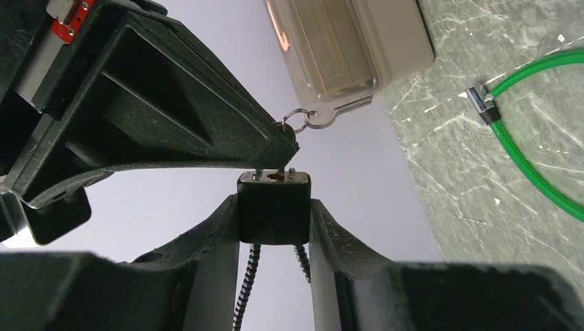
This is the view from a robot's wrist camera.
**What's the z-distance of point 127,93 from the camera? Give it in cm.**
12.5 cm

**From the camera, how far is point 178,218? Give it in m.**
0.709 m

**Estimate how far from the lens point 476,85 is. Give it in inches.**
16.8 in

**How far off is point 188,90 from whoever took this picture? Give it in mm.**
121 mm

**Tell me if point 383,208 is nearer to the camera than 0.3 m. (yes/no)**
no

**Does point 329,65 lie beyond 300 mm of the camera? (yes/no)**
yes

